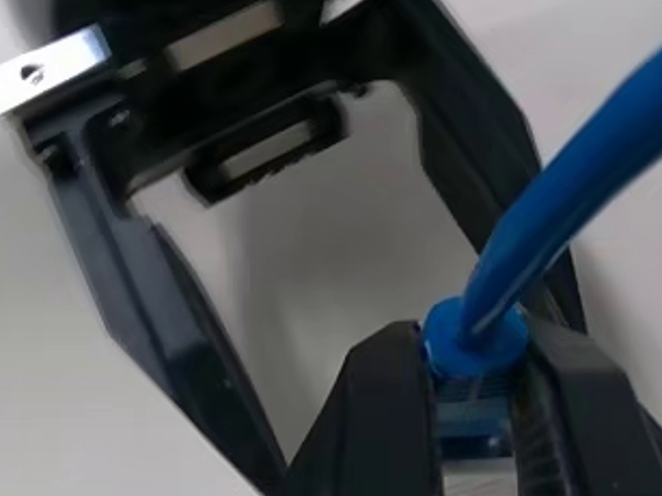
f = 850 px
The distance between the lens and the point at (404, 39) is 16.5 cm.
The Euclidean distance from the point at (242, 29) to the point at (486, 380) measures 9.1 cm.
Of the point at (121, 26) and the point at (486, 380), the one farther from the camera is the point at (121, 26).
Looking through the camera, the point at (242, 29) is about 15.3 cm away.
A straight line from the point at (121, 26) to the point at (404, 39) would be 5.2 cm long.
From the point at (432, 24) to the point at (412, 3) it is 0.6 cm.
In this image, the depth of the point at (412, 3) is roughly 16.3 cm.
